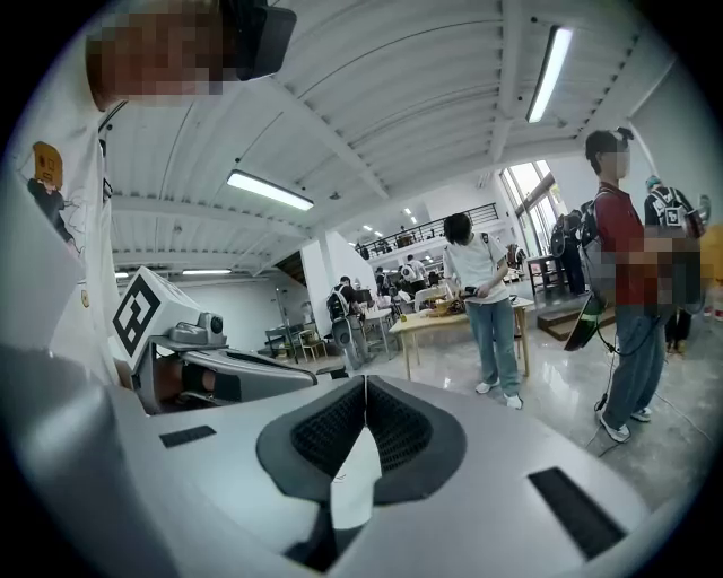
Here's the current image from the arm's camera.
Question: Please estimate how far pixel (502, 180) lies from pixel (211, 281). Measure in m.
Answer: 10.41 meters

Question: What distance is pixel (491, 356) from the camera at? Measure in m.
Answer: 1.26 meters

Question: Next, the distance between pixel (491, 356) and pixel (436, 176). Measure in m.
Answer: 2.70 meters

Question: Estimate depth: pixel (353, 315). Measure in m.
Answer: 2.83 meters

